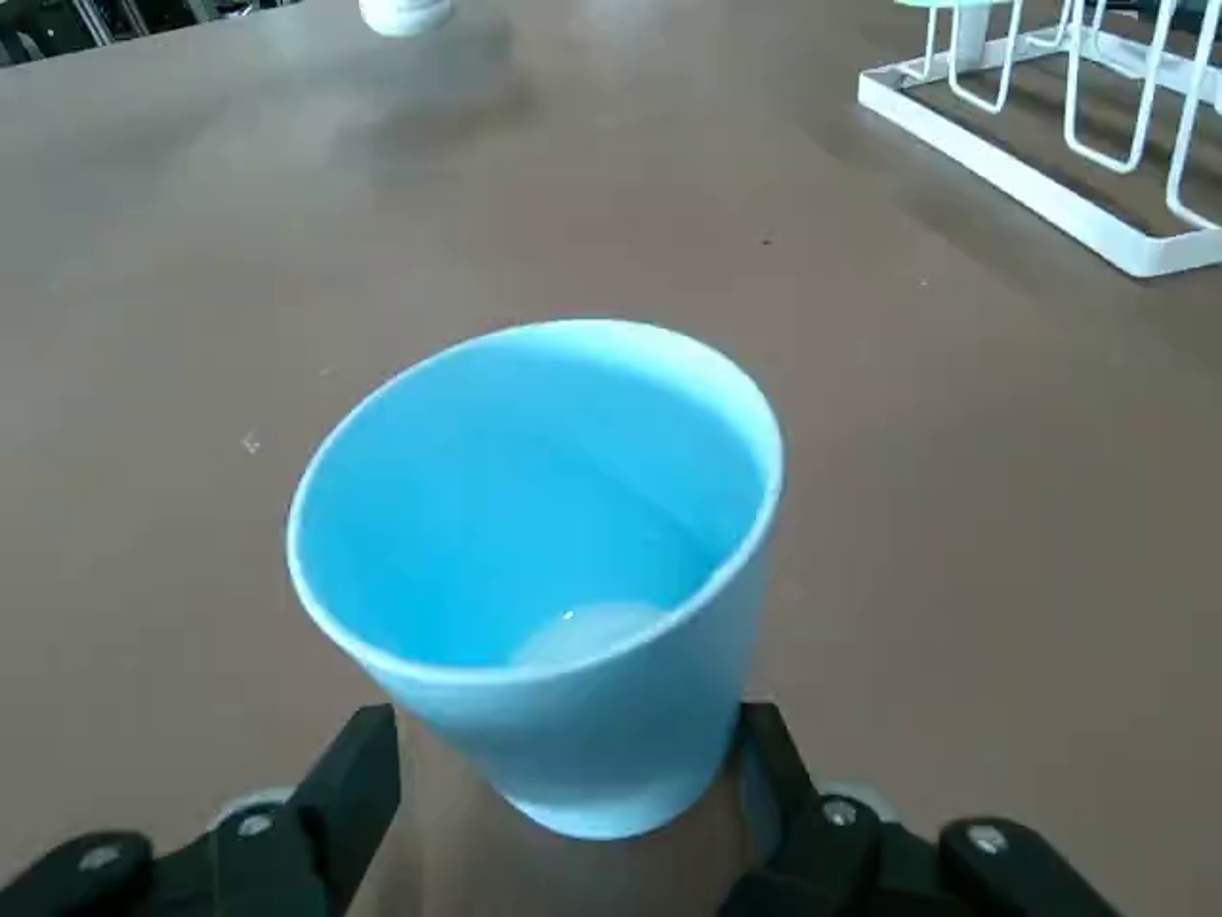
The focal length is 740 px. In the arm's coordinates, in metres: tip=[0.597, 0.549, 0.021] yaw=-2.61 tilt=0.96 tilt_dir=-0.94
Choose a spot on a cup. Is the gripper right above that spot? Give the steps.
Cup: at (543, 564)
Going straight down, the gripper lands at: (584, 752)
Gap right in the picture ≈ -0.004 m
Gap up in the picture ≈ 0.027 m
Picture right, in the arm's axes = (cos(yaw), sin(yaw)) = (cos(-2.61), sin(-2.61)) = (-0.862, -0.507)
Picture up, in the arm's axes = (-sin(yaw), cos(yaw)) = (0.507, -0.862)
Move = gap right * picture right + gap up * picture up = -0.004 * (-0.862, -0.507) + 0.027 * (0.507, -0.862) = (0.017, -0.021) m
Goal = tip + move = (0.597, 0.549) + (0.017, -0.021) = (0.614, 0.528) m
Distance to move = sqrt(0.017^2 + (-0.021)^2) = 0.027 m
Lined up (within 0.02 m)? 0.027 >= 0.02, so no
